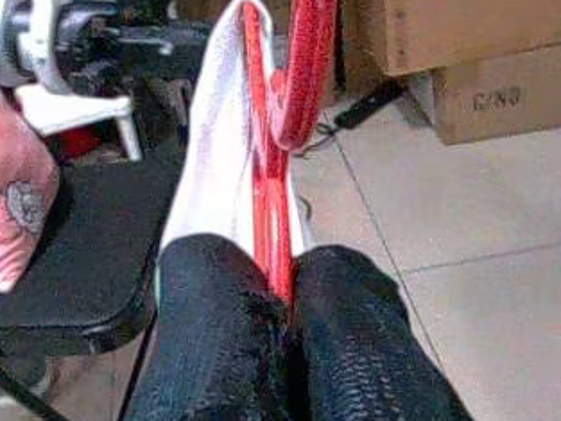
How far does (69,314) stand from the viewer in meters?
0.88

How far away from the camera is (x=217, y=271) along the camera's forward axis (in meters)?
0.08

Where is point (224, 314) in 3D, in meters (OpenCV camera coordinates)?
(-0.006, 0.011, 0.073)

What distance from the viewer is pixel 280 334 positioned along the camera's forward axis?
76 mm

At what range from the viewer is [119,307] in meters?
0.90

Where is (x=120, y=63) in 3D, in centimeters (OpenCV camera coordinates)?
(-9.5, -8.7, 42.2)

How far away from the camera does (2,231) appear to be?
3.002 feet

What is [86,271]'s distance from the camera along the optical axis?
93.2 centimetres

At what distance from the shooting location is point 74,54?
42.0cm

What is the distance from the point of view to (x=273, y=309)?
7.8 cm

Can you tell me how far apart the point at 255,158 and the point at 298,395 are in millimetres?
57

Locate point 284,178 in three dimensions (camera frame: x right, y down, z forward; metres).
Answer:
(0.000, -0.005, 0.113)

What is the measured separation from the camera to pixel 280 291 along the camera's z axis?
0.09m
